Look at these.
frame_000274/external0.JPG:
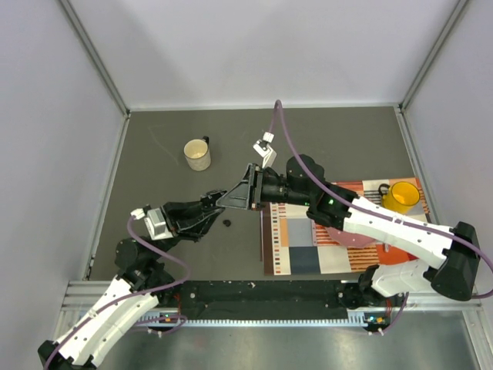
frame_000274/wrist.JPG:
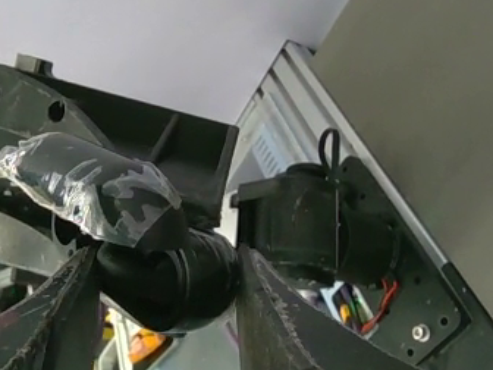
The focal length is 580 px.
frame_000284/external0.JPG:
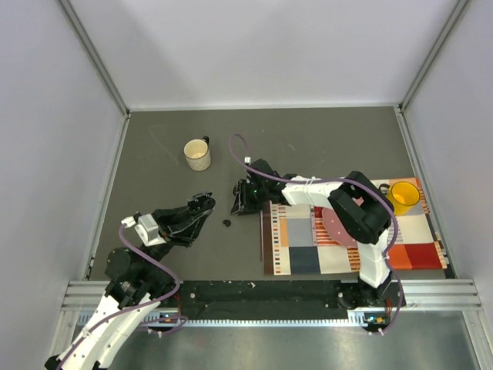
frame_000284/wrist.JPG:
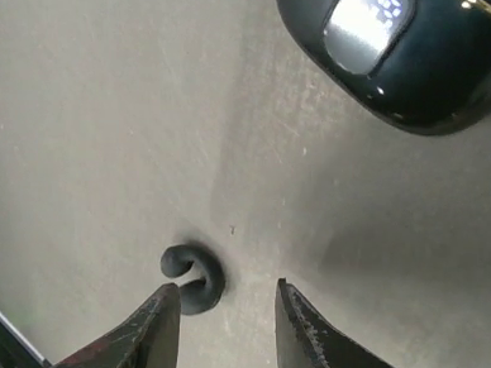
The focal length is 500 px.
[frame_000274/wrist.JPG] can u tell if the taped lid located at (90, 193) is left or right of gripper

left

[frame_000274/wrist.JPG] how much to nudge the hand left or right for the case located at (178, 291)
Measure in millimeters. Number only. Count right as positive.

2

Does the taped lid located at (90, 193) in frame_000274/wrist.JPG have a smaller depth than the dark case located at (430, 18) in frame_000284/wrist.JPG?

No.

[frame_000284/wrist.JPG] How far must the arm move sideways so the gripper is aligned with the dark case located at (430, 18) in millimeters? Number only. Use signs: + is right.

35

